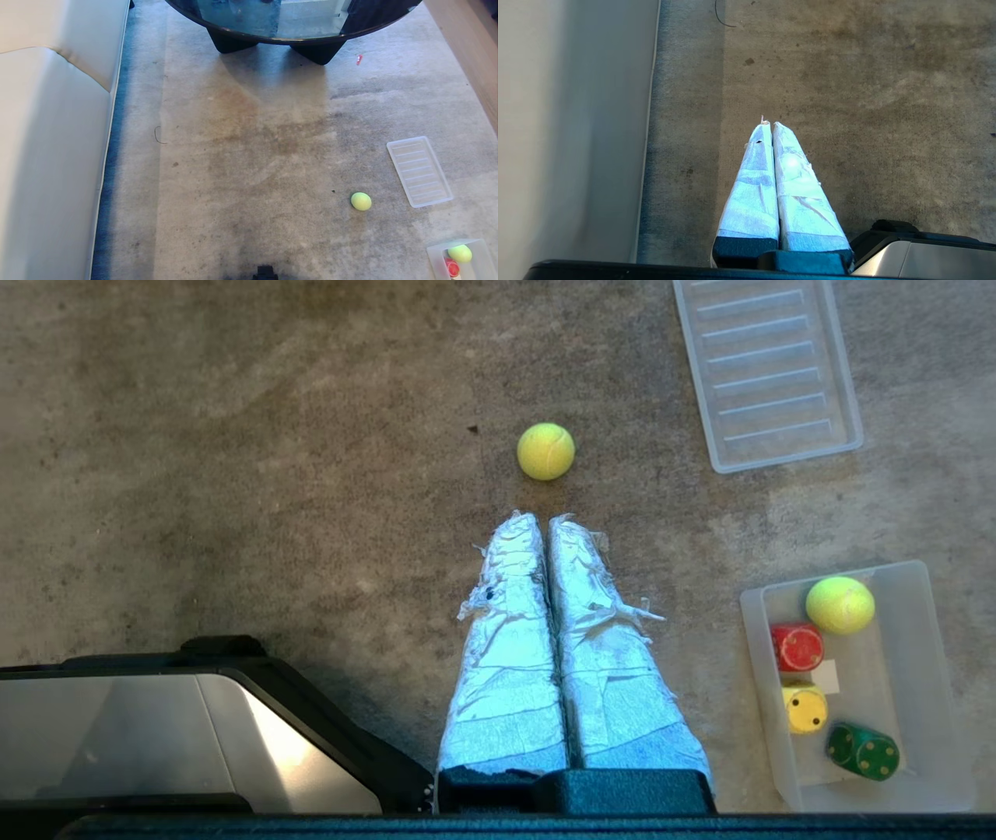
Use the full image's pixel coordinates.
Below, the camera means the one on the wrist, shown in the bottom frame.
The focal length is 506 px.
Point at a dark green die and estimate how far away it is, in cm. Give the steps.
Location: (863, 751)
Opposite edges: (854, 773), (871, 729)
Apparent size = sqrt((871 - 854)^2 + (773 - 729)^2) = 47 px
Actual size ≈ 5.5 cm
Depth = focal length * actual size / apparent size = 506 * 5.5 / 47 = 59.2 cm
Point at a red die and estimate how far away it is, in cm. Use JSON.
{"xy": [796, 645], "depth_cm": 57.1}
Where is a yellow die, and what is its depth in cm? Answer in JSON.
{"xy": [806, 708], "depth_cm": 56.7}
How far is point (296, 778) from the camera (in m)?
0.389
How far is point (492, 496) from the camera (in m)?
0.635
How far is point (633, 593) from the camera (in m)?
0.629
